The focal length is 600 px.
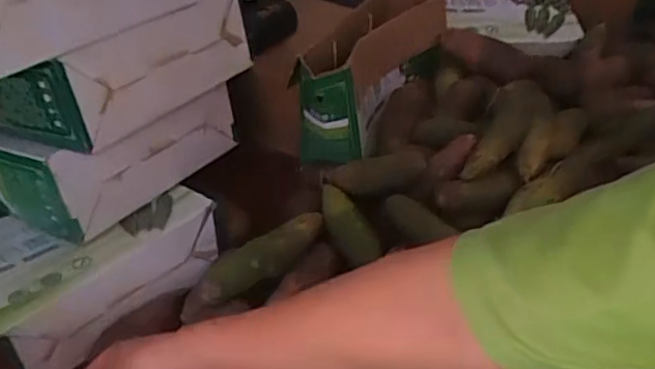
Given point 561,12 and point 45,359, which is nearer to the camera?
point 45,359

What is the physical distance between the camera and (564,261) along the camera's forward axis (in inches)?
11.21

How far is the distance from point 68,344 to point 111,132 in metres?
0.303

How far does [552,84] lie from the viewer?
1.251 meters

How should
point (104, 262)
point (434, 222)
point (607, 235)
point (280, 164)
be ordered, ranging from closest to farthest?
point (607, 235)
point (104, 262)
point (434, 222)
point (280, 164)

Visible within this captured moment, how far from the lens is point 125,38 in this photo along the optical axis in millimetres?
918

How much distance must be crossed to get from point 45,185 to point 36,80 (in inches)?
6.04

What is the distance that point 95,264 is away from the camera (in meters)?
0.855

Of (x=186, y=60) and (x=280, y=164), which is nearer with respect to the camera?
(x=186, y=60)

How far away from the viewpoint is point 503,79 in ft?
4.282

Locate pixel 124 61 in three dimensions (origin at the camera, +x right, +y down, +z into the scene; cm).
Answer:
(-31.6, -19.1, 94.0)

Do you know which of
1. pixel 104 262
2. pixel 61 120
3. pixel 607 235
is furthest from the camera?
pixel 104 262

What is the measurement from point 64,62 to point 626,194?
68.1 cm

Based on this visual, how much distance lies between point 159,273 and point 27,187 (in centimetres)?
23.0

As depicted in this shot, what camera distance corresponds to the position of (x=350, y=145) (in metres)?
1.189

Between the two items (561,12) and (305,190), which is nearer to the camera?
(305,190)

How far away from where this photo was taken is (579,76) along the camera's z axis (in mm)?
1323

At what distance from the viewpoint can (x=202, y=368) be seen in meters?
0.399

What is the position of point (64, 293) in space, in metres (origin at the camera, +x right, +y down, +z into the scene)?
(-0.357, 0.149, 0.808)

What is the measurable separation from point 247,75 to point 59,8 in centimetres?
31.1

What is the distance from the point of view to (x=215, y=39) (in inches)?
38.00

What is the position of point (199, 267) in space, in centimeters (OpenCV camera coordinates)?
(-20.6, 13.5, 96.4)

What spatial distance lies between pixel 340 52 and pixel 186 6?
1.652 feet
